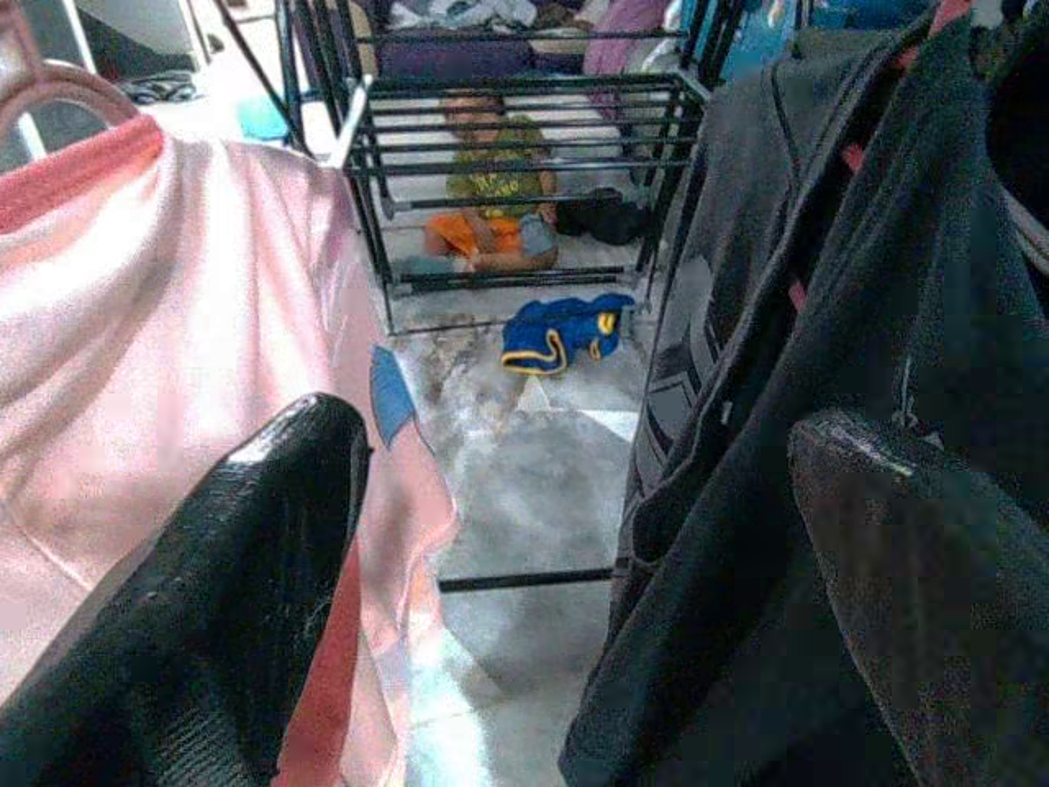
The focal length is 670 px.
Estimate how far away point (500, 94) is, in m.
1.053
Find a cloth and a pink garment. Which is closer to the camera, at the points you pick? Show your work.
Cloth: pixel (544, 335), depth ≈ 126.4 cm
Pink garment: pixel (256, 287), depth ≈ 28.2 cm
Comparison: 28.2 < 126.4
Answer: pink garment
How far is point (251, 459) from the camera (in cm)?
7.5
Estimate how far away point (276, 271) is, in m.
0.288
